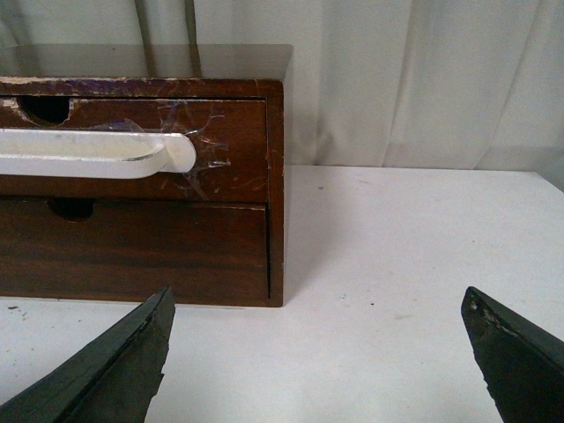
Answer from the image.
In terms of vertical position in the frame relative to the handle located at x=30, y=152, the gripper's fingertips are further down.
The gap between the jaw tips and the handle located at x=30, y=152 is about 24.5 cm.
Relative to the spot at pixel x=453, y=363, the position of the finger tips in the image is higher.
